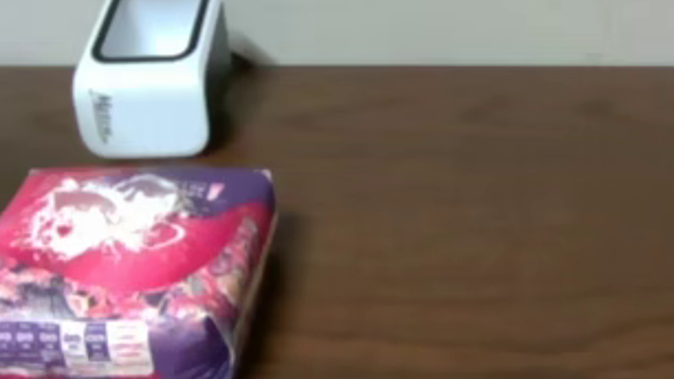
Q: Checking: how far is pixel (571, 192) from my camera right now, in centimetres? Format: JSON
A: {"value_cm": 41.8}
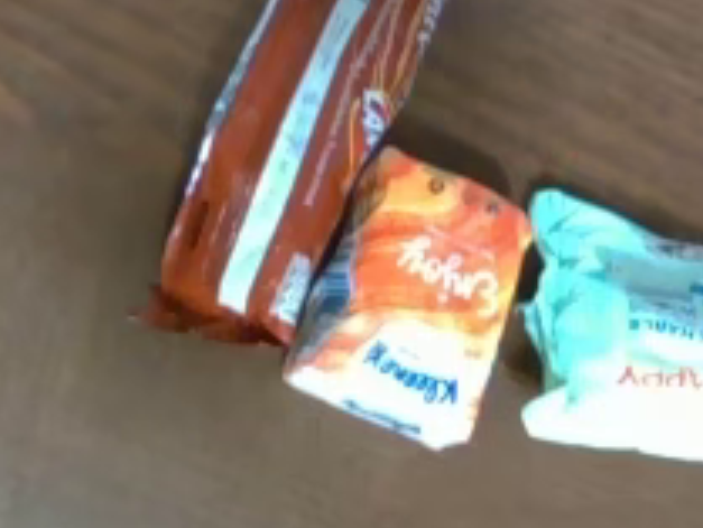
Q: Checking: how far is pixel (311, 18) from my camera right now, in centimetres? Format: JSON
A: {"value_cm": 33.2}
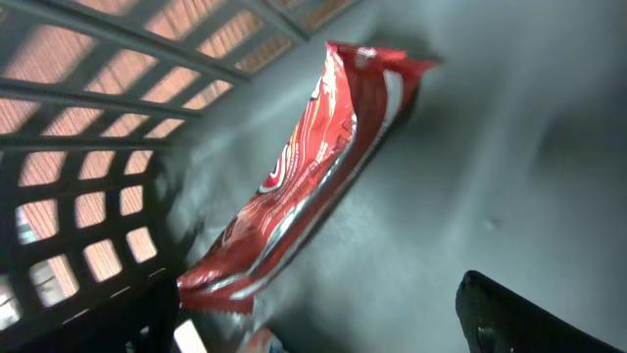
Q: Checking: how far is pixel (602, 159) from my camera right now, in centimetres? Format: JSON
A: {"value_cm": 12.7}
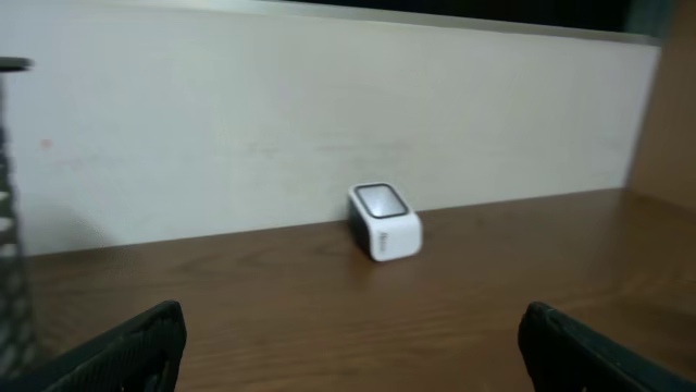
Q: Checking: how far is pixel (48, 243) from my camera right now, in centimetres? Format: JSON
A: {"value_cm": 52.2}
